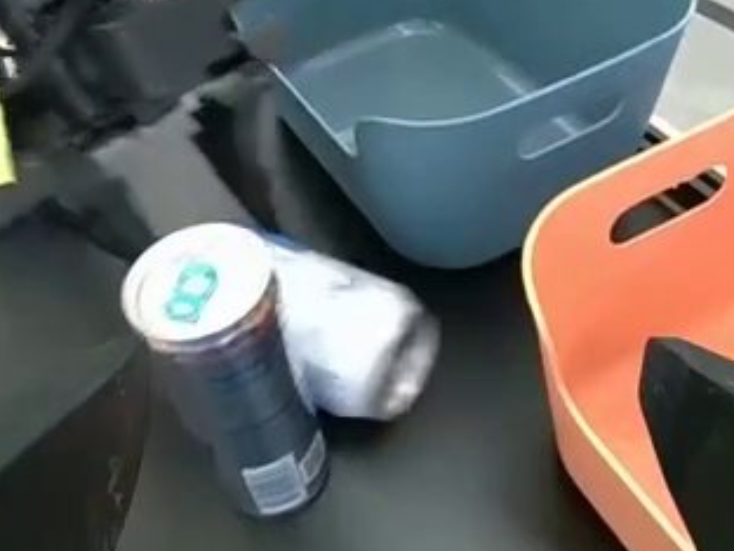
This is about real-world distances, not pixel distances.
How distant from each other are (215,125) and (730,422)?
0.345 metres

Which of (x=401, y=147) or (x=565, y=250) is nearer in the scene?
(x=565, y=250)

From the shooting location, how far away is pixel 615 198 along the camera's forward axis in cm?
29.9

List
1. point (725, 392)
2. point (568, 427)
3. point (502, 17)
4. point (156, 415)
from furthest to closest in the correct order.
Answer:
point (502, 17)
point (156, 415)
point (568, 427)
point (725, 392)

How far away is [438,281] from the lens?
16.82 inches

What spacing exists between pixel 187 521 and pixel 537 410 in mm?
170

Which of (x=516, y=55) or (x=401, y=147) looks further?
(x=516, y=55)

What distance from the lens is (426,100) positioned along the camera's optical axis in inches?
20.87

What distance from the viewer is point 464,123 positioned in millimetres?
326

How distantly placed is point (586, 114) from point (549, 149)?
0.023 metres

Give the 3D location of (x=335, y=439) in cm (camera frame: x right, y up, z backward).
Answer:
(-1.6, -7.8, -36.9)

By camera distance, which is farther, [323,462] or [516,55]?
[516,55]

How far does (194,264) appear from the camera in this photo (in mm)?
269

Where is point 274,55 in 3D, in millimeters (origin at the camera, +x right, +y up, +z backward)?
(-47, 111, -379)

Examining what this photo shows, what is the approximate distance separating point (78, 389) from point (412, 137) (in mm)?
268

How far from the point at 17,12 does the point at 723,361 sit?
30.9 centimetres

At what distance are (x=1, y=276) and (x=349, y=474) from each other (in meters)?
0.264

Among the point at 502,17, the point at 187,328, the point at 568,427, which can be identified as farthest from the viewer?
the point at 502,17

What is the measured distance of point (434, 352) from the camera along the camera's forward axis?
37.8cm

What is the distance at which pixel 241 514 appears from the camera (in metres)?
0.349

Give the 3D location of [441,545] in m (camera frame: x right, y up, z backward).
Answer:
(0.031, -0.113, -0.331)

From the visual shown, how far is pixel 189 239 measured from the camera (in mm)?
278

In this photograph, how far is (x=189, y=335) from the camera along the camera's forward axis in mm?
249
